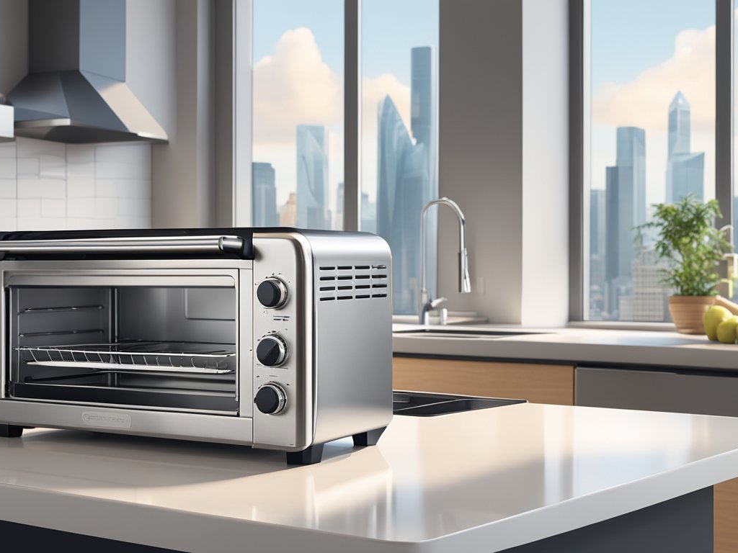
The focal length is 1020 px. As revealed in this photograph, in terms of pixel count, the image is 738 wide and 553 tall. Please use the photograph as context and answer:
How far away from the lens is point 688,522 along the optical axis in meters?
1.44

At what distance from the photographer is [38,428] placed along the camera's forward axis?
58.1 inches

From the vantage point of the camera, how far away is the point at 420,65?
4.54m

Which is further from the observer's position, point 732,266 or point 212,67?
point 212,67

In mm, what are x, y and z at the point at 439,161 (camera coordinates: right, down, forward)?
(294, -476, 4238)

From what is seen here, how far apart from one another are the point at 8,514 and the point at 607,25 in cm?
362

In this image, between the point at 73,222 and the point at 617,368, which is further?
the point at 73,222

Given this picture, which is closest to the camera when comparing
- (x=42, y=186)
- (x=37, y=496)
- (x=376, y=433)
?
(x=37, y=496)

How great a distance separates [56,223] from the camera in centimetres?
448

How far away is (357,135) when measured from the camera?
4728mm

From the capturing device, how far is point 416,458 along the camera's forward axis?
49.7 inches

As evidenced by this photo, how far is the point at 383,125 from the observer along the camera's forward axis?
4675mm

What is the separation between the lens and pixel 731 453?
1280 mm

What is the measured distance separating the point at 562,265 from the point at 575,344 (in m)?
1.15

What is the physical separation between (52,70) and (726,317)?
2869 millimetres

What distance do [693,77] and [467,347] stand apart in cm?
152

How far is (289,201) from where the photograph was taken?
4.96 metres

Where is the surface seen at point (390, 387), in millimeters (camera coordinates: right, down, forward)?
(30, 150, 1381)

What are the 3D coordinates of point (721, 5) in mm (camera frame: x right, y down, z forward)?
(1338, -1029, 3860)

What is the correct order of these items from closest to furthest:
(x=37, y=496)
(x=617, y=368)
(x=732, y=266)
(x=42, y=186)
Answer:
(x=37, y=496)
(x=617, y=368)
(x=732, y=266)
(x=42, y=186)

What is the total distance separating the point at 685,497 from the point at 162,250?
796mm

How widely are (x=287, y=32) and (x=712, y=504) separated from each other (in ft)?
12.8
